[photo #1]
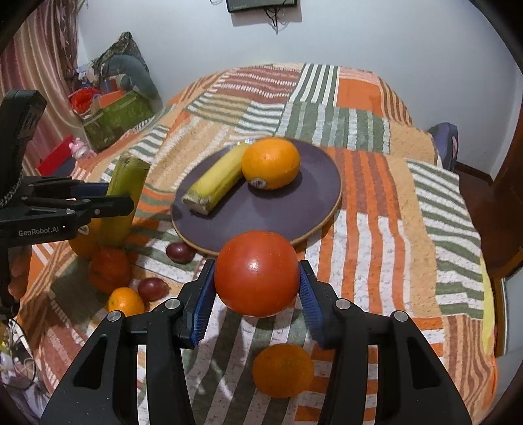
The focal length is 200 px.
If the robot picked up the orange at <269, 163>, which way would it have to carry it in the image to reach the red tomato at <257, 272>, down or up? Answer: Down.
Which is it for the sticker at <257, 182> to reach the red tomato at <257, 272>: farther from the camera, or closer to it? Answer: Closer.
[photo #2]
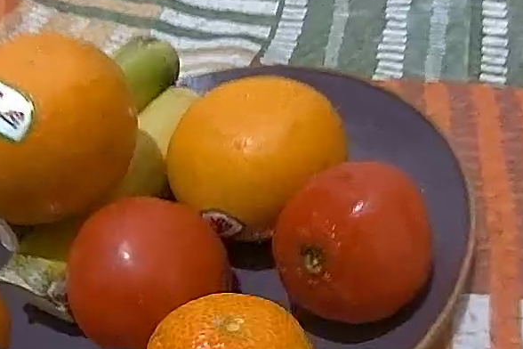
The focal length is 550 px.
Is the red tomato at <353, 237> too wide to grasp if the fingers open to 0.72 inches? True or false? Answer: True.
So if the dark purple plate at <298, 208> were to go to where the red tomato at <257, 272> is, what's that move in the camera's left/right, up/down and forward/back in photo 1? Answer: 1.6 inches to the left, 1.3 inches down, 3.9 inches back.
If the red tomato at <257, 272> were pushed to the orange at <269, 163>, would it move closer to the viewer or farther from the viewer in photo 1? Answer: Farther.
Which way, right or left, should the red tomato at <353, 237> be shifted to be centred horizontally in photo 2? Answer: Left.
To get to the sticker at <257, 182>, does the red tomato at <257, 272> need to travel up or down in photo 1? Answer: Up.
